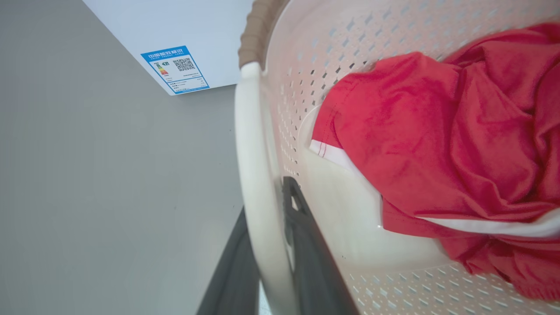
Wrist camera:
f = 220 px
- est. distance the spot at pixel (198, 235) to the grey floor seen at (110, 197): 0.187 metres
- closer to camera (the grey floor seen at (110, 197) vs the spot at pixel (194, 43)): the spot at pixel (194, 43)
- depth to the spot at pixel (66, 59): 0.467 metres
